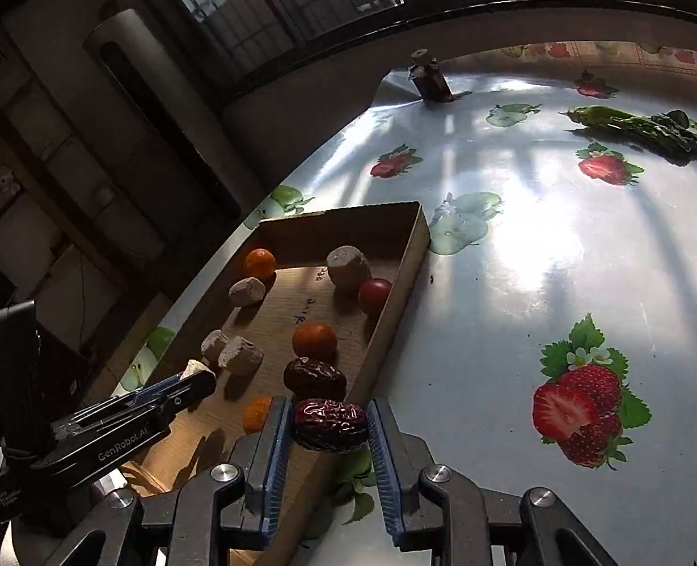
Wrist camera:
The Euclidean distance from the dark red date at pixel 330,425 to the glossy fruit-print cloth at pixel 530,276 measures 18.7 cm.
The Euclidean distance from the small dark bottle at pixel 426,76 to the surface at 388,439 measures 61.0 cm.
The Euclidean distance from the surface at 360,117 to the surface at 131,75 measures 153.6 cm.
